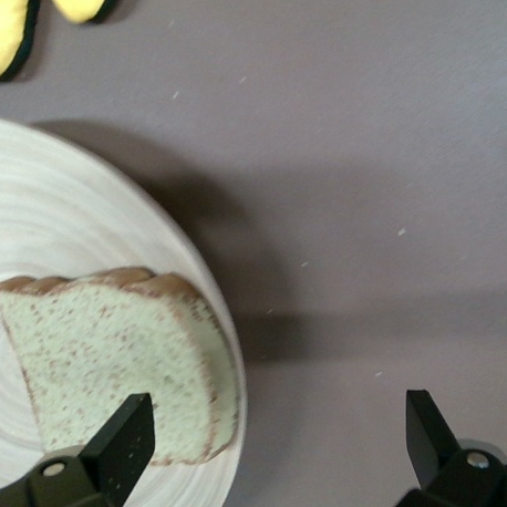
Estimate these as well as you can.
Operator: In an upside-down mirrored copy of this picture, flipped only top to bottom, which half holds the part of the plate at (41, 208): left or right?
Robot: left
Operator: Nudging the bread at (100, 338) sideways with fingers on its left side in the camera's view: toward the gripper or away from the gripper?
Robot: toward the gripper
Operator: Was the camera aimed too far left to have the bread at (100, 338) centred?
Robot: no
